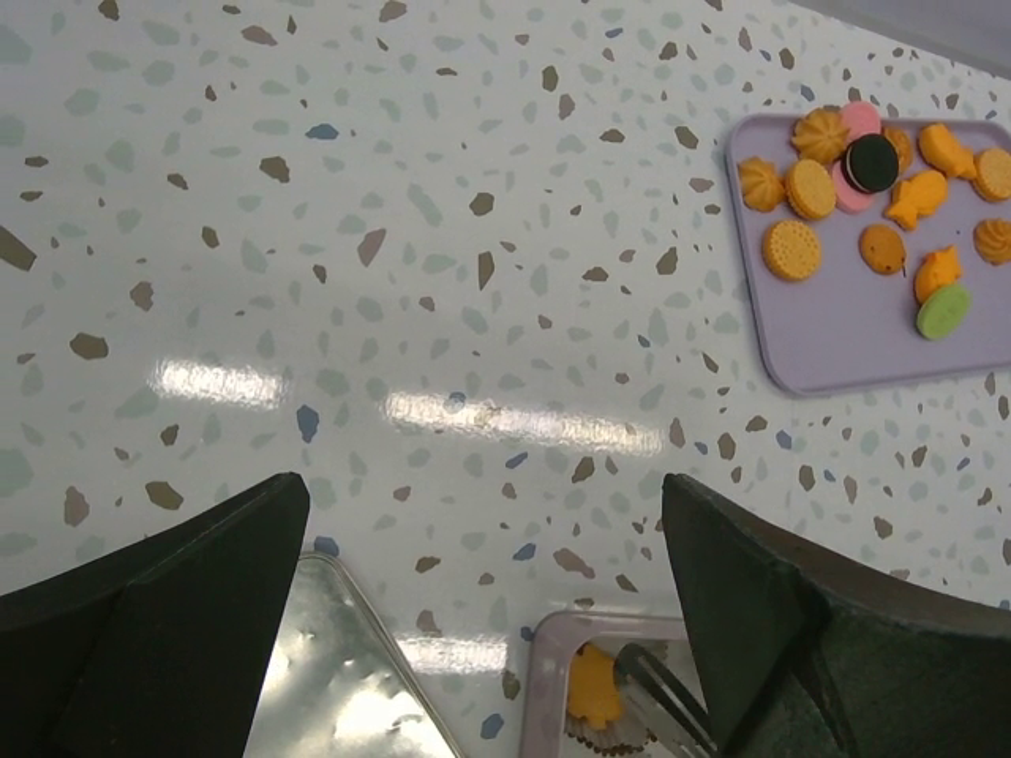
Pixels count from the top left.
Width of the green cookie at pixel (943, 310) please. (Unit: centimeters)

Approximately 5.2 cm.

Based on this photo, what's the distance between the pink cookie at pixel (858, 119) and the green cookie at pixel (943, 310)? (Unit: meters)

0.166 m

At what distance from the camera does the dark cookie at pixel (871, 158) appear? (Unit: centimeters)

About 48.3 cm.

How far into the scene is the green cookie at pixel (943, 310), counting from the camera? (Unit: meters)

Around 0.482 m.

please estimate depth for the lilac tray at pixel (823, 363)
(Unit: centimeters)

Close to 46.8 cm.

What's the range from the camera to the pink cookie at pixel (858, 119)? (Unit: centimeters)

About 48.5 cm.

